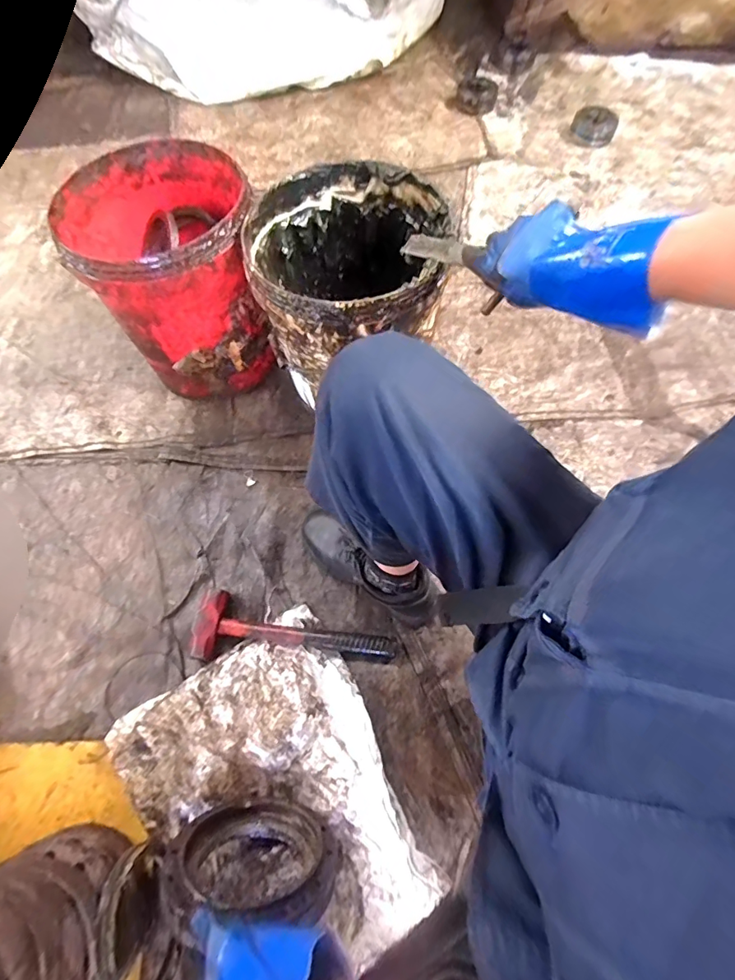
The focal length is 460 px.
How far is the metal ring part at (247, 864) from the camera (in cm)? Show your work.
Edges: (163, 863), (340, 862)
Real size ≈ 21.7 cm
Apparent size = sqrt((340 - 163)^2 + (863 - 862)^2) = 177 px
Depth = focal length * real size / apparent size = 460 * 21.7 / 177 = 56.4 cm
